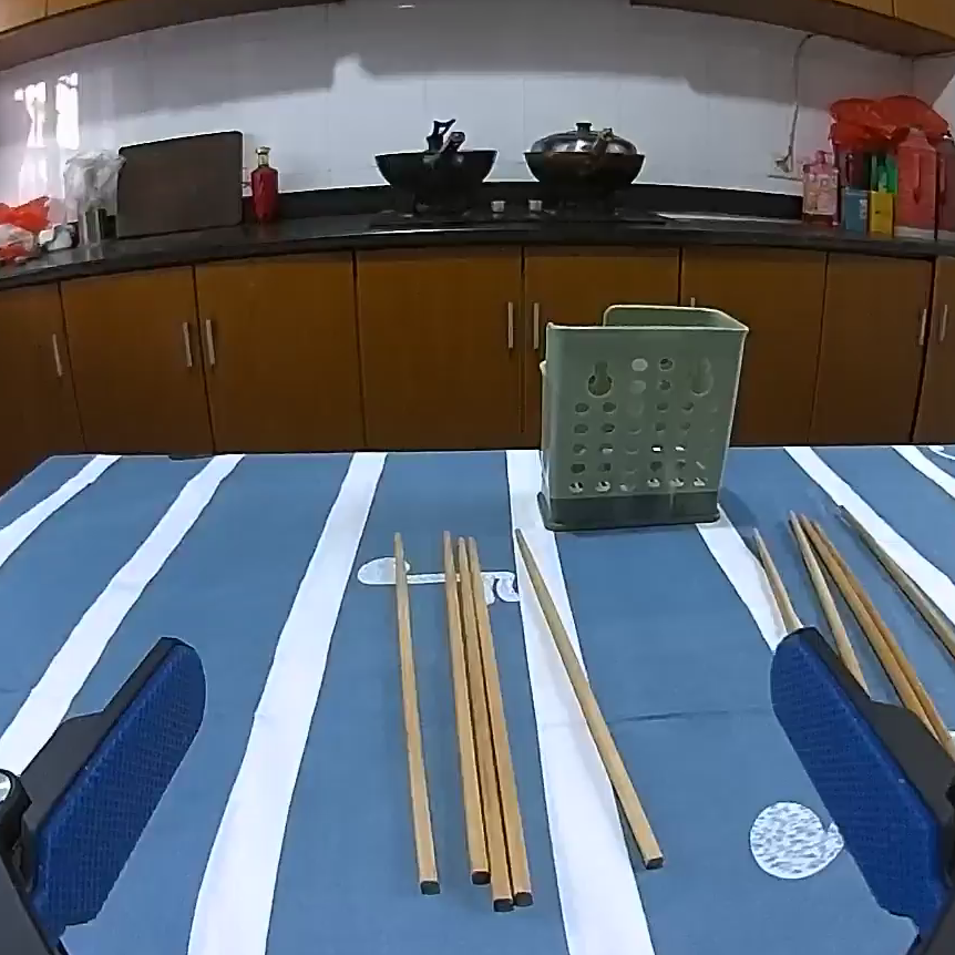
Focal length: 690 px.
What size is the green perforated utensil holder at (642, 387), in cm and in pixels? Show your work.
Real size ~ 15.5 cm
Edges: (641, 524), (644, 306)
Size in pixels = sqrt((644 - 641)**2 + (524 - 306)**2) = 218 px
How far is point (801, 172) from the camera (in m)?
2.02
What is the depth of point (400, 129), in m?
1.89
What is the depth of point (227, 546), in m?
0.44
